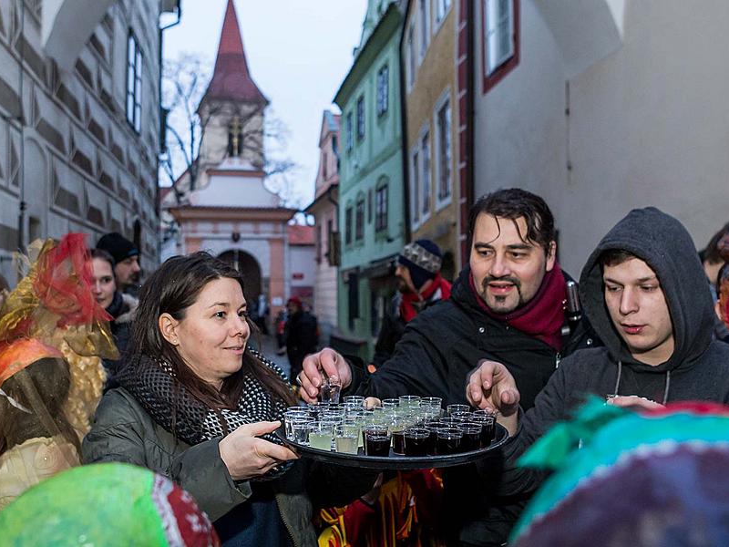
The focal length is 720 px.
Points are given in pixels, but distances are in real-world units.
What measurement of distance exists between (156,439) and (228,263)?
25.3 inches

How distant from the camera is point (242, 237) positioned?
3434 centimetres

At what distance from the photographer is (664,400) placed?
6.59 ft

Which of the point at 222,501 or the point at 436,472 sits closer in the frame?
the point at 222,501

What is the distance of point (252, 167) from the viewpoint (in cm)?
3631

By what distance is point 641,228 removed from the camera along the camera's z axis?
6.66ft

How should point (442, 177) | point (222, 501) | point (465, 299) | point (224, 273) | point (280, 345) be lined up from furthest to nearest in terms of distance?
1. point (280, 345)
2. point (442, 177)
3. point (465, 299)
4. point (224, 273)
5. point (222, 501)

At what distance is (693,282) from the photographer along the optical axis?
6.56 feet

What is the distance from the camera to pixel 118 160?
12.7 m

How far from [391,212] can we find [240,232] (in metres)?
16.0

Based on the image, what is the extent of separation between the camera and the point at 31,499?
93cm

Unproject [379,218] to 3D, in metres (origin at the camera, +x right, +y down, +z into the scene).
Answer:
(0.44, -1.64, 21.49)

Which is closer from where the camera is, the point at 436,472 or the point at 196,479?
the point at 196,479

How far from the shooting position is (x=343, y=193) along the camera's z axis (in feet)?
92.5

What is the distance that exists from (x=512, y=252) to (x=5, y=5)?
19.0 ft

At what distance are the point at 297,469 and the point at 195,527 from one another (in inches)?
48.1

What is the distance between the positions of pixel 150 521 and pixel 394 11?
19.1m

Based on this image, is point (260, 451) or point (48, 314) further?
point (48, 314)

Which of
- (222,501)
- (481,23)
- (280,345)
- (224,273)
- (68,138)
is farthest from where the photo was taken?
(280,345)

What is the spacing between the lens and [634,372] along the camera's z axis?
2.13 m

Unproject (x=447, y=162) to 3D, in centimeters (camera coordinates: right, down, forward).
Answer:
(154, -205, 1344)

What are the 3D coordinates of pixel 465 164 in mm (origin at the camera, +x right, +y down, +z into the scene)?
(1644, -1779, 11863)

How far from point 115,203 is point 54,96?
4.49m
